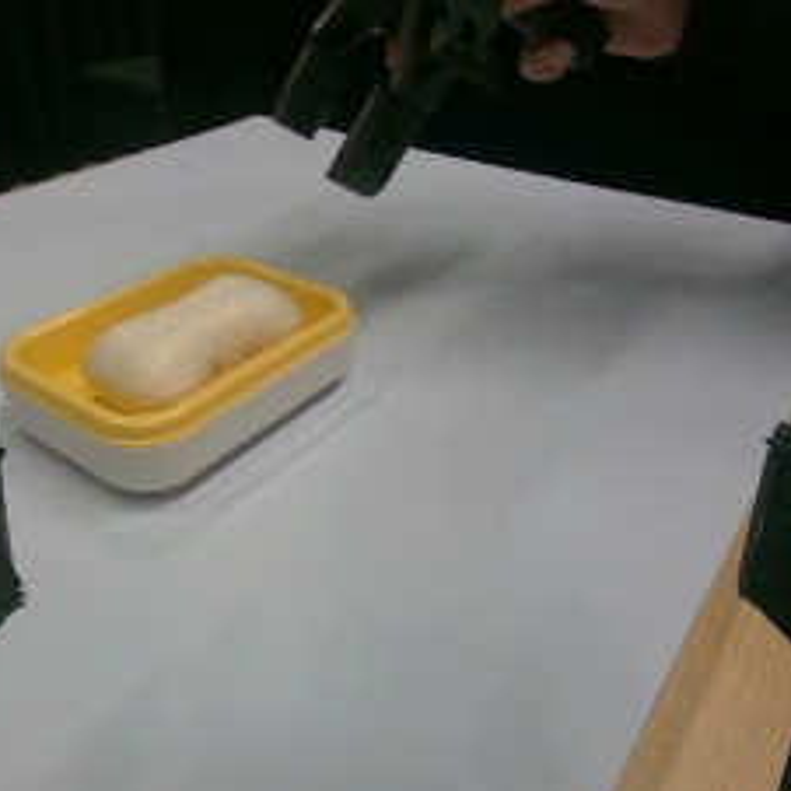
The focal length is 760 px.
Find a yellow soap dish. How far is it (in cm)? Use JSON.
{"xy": [148, 449], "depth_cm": 25.5}
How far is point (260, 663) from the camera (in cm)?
21.7
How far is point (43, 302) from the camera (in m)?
0.407
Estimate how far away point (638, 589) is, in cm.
23.9
